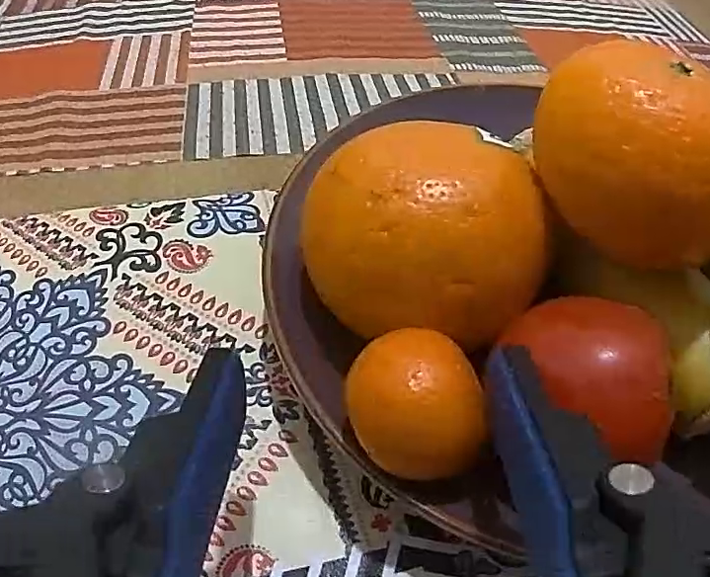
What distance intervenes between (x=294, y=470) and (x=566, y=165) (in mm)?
104

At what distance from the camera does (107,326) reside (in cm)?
18.4

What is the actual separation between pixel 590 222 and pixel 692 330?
0.043 metres

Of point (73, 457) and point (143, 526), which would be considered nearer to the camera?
point (143, 526)

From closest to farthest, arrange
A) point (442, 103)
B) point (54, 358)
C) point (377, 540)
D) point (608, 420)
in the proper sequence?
1. point (608, 420)
2. point (377, 540)
3. point (54, 358)
4. point (442, 103)

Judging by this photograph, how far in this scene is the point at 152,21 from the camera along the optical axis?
679 mm

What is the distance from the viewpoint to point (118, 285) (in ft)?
0.641

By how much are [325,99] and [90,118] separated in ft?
0.788

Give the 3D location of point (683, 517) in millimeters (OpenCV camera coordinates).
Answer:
(43, 32, 69)

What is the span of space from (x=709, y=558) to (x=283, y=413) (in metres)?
0.125

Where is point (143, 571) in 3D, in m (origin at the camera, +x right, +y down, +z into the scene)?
(-0.026, 0.036, 0.068)

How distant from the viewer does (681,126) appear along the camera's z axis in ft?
0.383

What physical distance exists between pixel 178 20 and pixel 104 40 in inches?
3.87

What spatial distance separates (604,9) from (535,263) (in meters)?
0.867

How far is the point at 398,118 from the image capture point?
22.5cm

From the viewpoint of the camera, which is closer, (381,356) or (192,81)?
(381,356)

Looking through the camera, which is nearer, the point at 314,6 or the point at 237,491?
the point at 237,491

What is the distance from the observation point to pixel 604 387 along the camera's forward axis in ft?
0.387

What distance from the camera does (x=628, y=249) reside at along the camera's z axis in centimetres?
13.2

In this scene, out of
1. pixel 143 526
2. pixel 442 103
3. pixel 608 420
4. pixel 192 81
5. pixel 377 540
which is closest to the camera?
pixel 143 526

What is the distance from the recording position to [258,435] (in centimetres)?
16.5

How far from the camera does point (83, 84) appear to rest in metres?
0.586

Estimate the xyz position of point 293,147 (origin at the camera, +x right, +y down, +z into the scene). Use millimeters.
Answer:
(-56, -126, 536)
